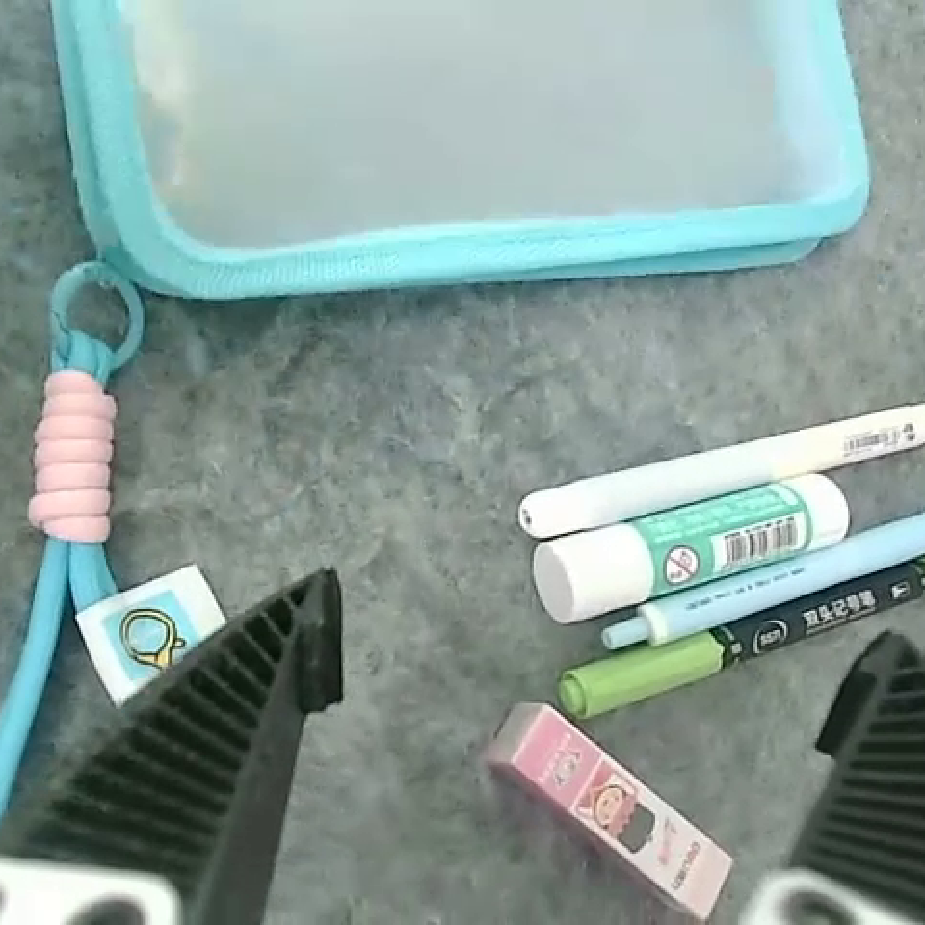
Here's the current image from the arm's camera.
**Question:** Looking at the picture, what's the actual width of the pink eraser near 602,812, in inches?
**Answer:** Somewhere near 0.7 inches.

**Question:** i need the depth for the pink eraser near 602,812
Report lengths in inches.
**Answer:** Around 7.5 inches.

**Question:** depth from camera for the glue stick near 688,546
Report lengths in inches.
**Answer:** About 8.1 inches from the camera.

**Question:** How far are the glue stick near 688,546 and the small printed tag near 151,638 from each other, in inches?
**Answer:** Just about 4.9 inches.

**Question:** Length of the pink eraser near 602,812 (longest side), in inches?
**Answer:** I make the pink eraser near 602,812 about 2.4 inches.

